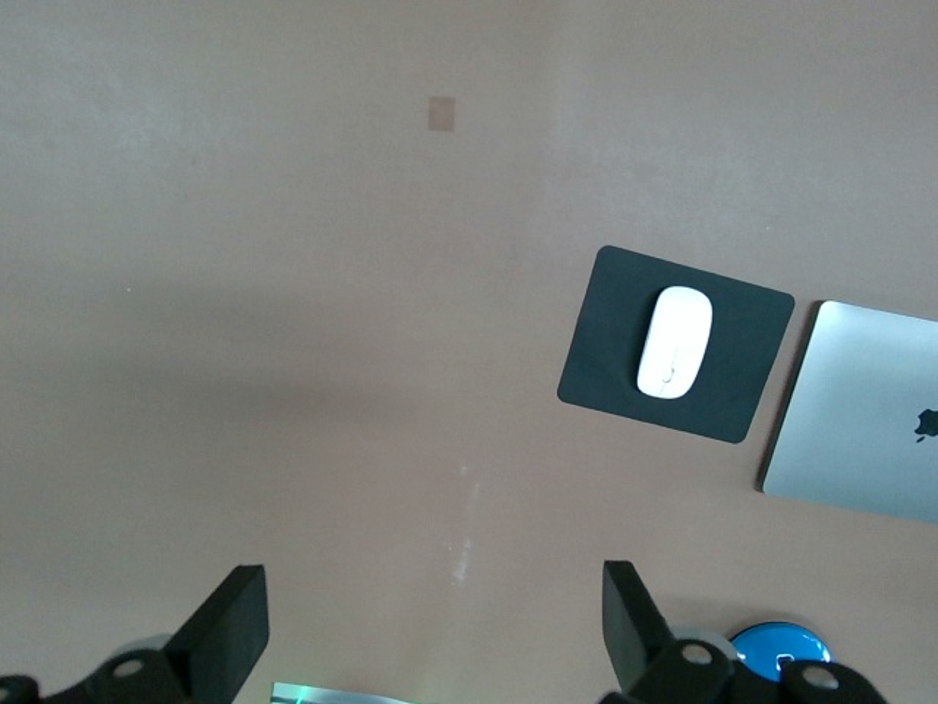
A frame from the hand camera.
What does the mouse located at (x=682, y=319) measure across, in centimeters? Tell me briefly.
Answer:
The mouse located at (x=682, y=319) is approximately 6.1 cm in width.
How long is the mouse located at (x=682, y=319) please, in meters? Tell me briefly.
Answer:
Judging from the image, the mouse located at (x=682, y=319) is about 0.111 m long.
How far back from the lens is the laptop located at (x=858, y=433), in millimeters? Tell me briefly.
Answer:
The laptop located at (x=858, y=433) has a depth from the camera of 590 mm.
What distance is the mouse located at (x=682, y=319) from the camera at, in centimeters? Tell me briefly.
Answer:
The camera is separated from the mouse located at (x=682, y=319) by 54.7 cm.
